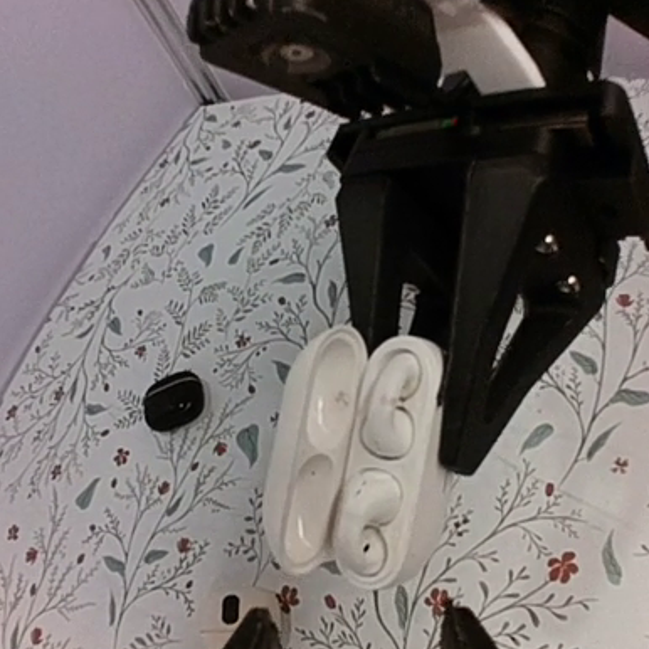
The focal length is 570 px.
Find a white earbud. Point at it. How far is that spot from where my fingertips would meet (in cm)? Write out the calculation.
Where the fingertips would meet: at (360, 630), depth ≈ 9.4 cm
White earbud: at (387, 431), depth ≈ 14.0 cm
Forward = object depth − fingertip depth = 14.0 − 9.4 = 4.6 cm
Right of the fingertips ≈ 0.7 cm
Down from the fingertips ≈ -2.9 cm
Straight-line distance = √(forward² + right² + down²) = √(4.6² + 0.7² + (-2.9)²) = 5.5 cm
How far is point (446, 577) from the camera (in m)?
0.311
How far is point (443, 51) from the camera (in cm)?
14.1
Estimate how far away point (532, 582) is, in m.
0.293
